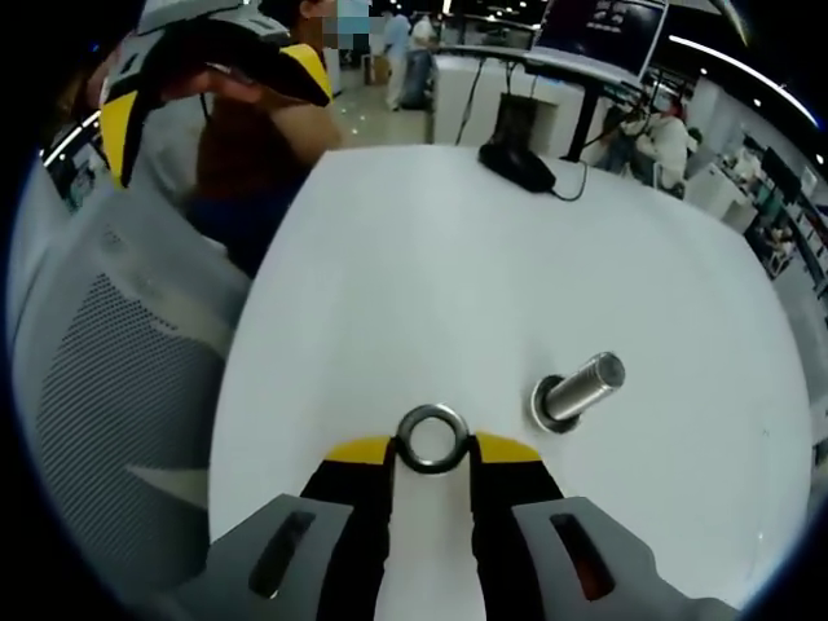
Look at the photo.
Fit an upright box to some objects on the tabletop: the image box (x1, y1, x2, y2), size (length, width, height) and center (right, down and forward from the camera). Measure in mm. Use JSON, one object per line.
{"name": "silver metal bolt", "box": [529, 352, 626, 432], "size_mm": [34, 25, 67], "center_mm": [79, 44, 122]}

